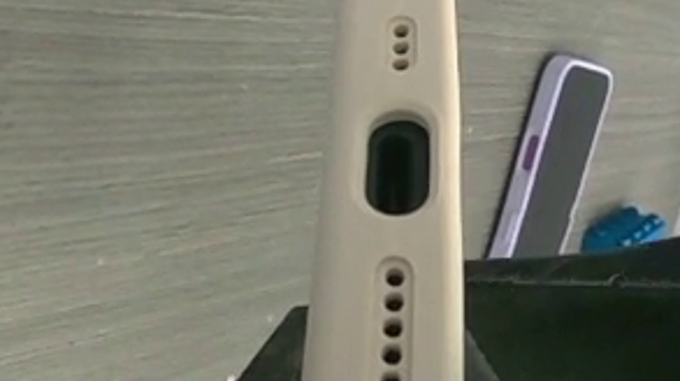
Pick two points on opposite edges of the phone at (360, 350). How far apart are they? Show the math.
Actual size ~ 1.4 cm
Edge pixels: (305, 350), (463, 350)
Apparent size = 463 - 305 = 158 px
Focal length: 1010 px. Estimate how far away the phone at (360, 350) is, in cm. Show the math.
Depth = focal length * actual size / apparent size = 1010 * 1.4 / 158 = 8.9 cm
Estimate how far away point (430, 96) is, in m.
0.11
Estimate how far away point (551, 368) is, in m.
0.18
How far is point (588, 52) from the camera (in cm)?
57.1
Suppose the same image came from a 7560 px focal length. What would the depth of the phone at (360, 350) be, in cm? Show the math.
Depth = focal length * actual size / apparent size = 7560 * 1.4 / 158 = 67.0 cm
